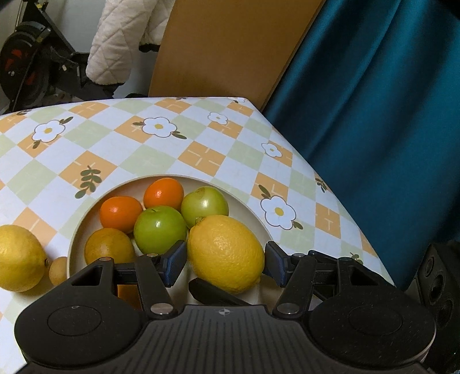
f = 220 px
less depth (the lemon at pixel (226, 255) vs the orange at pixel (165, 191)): the lemon
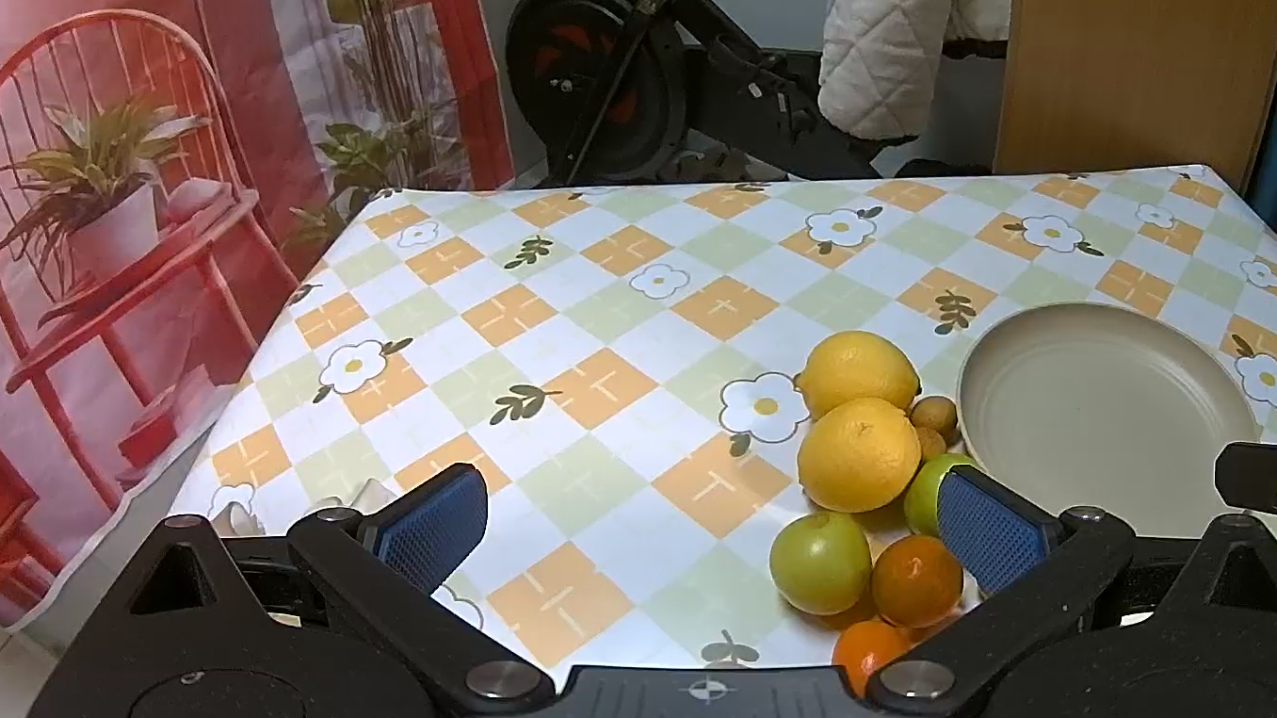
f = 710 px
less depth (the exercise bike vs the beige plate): the beige plate
